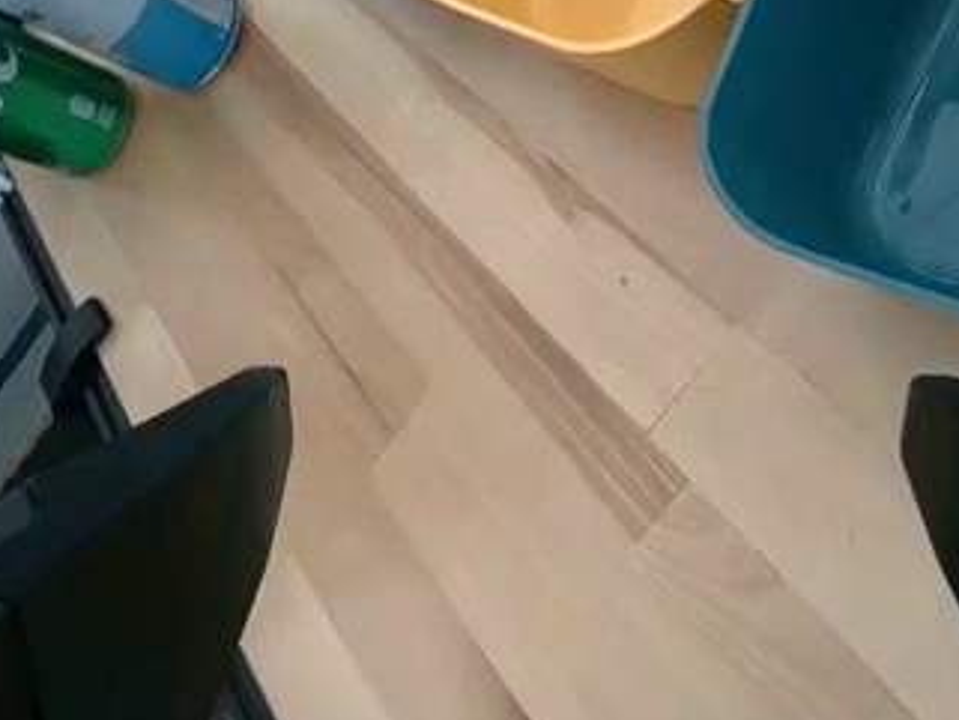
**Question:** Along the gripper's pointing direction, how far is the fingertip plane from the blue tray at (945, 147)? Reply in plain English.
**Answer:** Around 17.7 cm forward.

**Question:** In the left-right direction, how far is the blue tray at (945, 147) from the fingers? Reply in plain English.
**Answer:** It's 11.7 cm to the right.

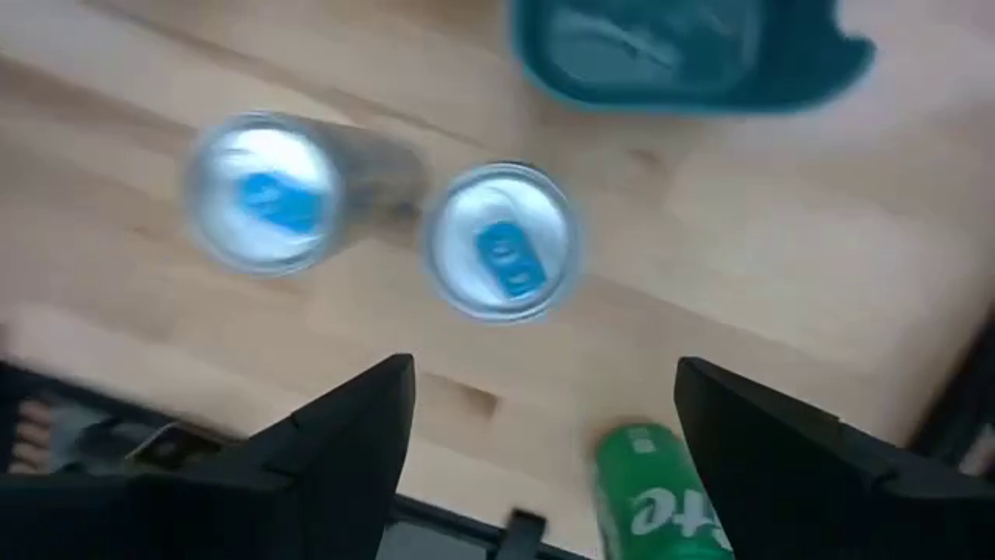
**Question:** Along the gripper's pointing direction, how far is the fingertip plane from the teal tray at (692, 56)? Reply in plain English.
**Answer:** Around 19.1 cm forward.

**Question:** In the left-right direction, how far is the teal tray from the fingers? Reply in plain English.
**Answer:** It's 9.1 cm to the right.

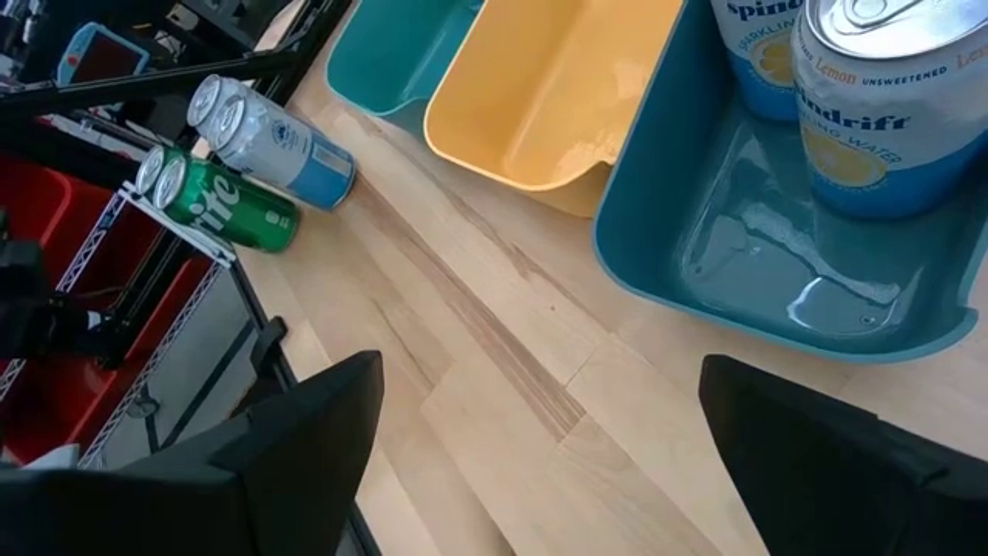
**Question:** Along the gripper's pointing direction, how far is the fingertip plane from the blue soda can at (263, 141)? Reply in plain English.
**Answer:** Around 34.2 cm forward.

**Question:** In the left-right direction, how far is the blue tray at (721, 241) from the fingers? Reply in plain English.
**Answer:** It's 11.7 cm to the right.

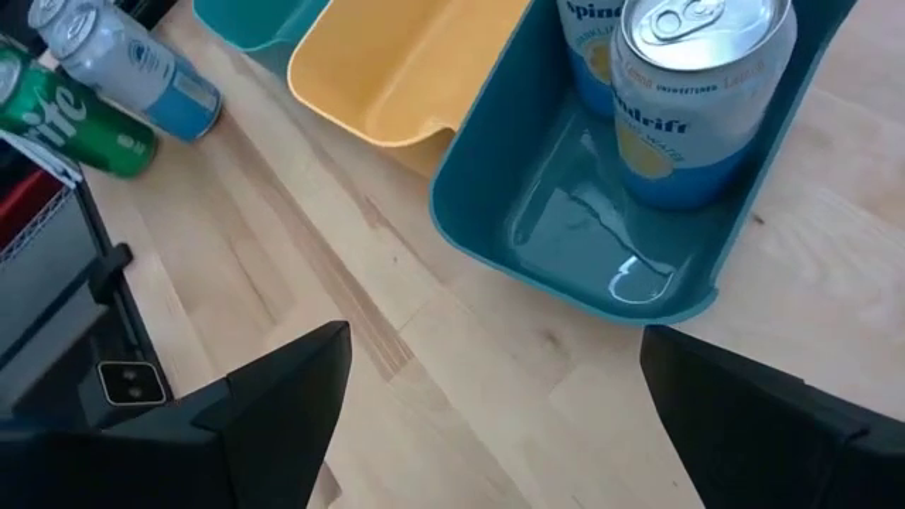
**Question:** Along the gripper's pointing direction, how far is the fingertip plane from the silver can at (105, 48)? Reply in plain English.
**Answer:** Around 30.2 cm forward.

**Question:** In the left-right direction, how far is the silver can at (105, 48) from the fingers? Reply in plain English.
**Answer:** It's 29.0 cm to the left.

